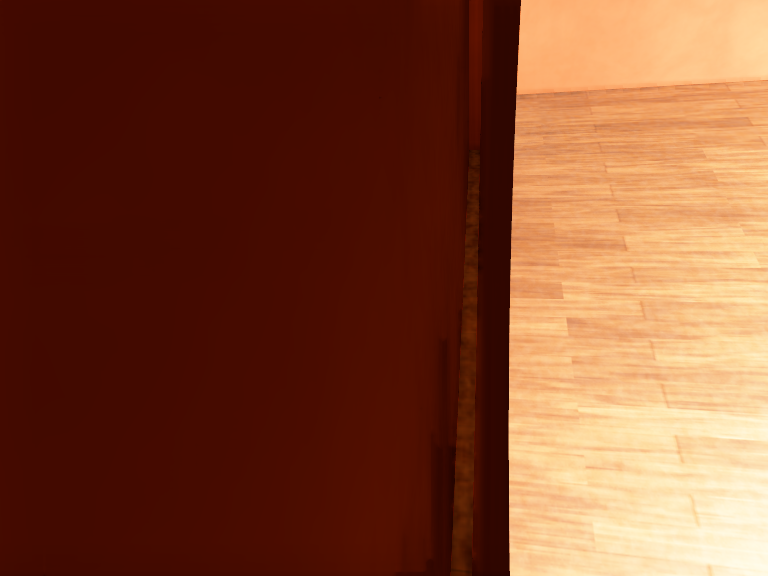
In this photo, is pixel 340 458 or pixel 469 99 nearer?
pixel 340 458

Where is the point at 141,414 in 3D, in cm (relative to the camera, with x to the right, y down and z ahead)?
(-5.8, 3.0, 11.4)

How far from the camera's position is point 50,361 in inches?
3.52

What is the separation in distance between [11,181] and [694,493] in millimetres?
2309

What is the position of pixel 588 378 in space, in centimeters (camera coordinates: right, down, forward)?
(95.0, 42.1, 220.1)

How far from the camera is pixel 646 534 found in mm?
1766

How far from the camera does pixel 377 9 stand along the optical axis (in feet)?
1.184

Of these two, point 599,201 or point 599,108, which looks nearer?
point 599,201

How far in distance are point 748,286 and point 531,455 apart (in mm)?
1476

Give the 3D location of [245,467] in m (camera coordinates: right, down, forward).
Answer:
(-0.049, 0.063, 0.166)

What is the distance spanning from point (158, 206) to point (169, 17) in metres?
0.049

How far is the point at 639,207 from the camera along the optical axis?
9.437 ft

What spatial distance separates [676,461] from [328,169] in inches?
86.50

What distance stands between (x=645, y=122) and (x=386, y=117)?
371.6 cm

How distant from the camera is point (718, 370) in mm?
2141

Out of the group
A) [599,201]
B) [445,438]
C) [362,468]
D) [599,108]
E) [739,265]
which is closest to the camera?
[362,468]

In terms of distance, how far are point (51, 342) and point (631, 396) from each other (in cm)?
238.8

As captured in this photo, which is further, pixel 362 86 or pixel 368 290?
pixel 368 290

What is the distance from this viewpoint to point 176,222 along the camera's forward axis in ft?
0.413

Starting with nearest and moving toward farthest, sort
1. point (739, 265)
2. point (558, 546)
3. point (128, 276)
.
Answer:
point (128, 276)
point (558, 546)
point (739, 265)

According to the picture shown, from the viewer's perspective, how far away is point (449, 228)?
1308 millimetres

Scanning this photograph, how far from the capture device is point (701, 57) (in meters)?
3.506

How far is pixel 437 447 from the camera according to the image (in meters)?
1.032
